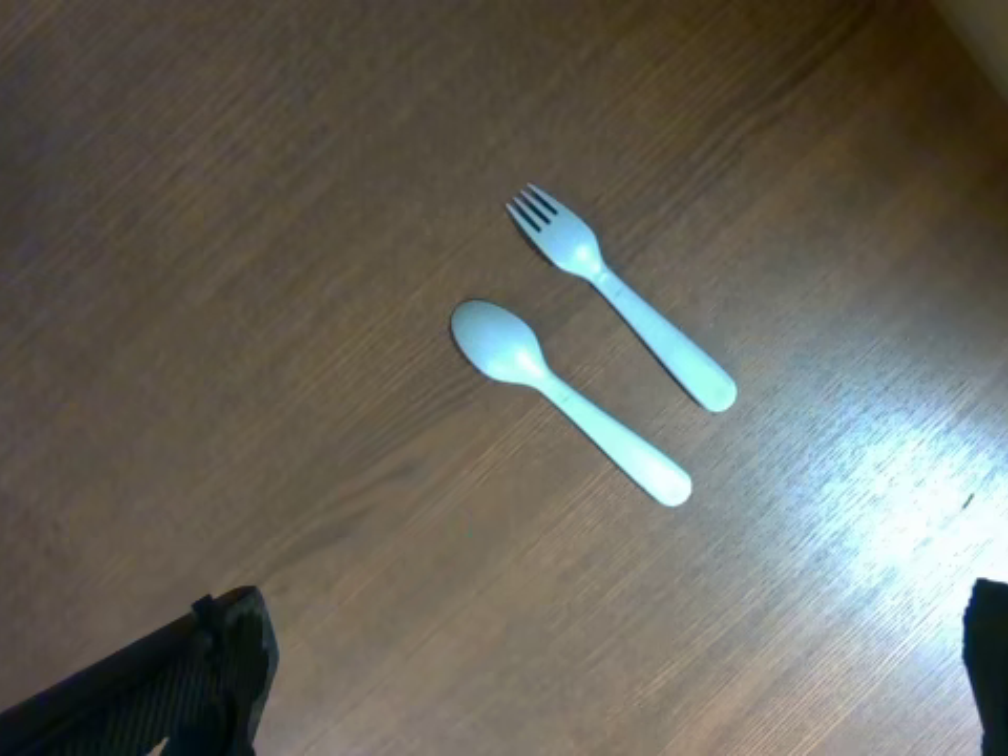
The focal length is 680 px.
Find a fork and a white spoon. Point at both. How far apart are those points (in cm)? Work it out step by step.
Fork: pixel (549, 221), depth ≈ 35.3 cm
White spoon: pixel (496, 339), depth ≈ 35.3 cm
Gap across the image ≈ 6.7 cm
Depth gap = 35.3 - 35.3 = 0.0 cm
Total distance = sqrt(gap across the image^2 + depth gap^2) = sqrt(6.7^2 + 0.0^2) = 6.7 cm
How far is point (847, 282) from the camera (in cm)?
38.1
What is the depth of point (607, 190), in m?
0.36
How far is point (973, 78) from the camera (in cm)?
37.8
